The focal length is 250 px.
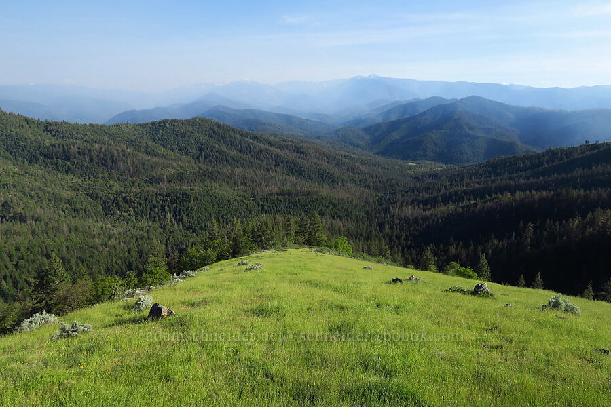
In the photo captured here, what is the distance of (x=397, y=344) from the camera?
10.5 m

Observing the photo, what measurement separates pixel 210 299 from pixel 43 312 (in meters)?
9.45

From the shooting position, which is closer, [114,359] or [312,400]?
[312,400]

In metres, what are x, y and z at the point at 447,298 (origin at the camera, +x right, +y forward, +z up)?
(10.63, 18.80, -7.12)

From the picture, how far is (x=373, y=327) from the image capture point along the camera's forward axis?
12016 millimetres

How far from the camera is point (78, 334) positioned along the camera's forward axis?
458 inches

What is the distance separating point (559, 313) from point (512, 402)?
1353 cm

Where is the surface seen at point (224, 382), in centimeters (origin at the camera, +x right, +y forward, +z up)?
(-246, 759, -543)

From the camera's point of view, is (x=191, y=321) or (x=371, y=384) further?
(x=191, y=321)

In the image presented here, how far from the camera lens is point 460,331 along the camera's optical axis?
12.5 m

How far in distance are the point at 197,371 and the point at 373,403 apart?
545 centimetres

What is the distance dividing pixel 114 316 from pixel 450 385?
17.3 metres

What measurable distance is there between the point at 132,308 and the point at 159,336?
727 centimetres

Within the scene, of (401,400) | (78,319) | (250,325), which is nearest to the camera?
(401,400)

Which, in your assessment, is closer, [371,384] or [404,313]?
[371,384]

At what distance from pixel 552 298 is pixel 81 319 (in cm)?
3094

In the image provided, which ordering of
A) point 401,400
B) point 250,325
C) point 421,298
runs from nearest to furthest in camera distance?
1. point 401,400
2. point 250,325
3. point 421,298

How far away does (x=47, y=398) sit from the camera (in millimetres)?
6660

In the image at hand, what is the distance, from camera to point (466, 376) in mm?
8180

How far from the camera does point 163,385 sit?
732 centimetres

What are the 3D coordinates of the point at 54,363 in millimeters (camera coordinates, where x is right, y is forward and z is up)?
(-8664, 8641, -5522)

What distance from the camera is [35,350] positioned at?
10000 mm

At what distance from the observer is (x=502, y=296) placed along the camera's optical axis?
21.0m
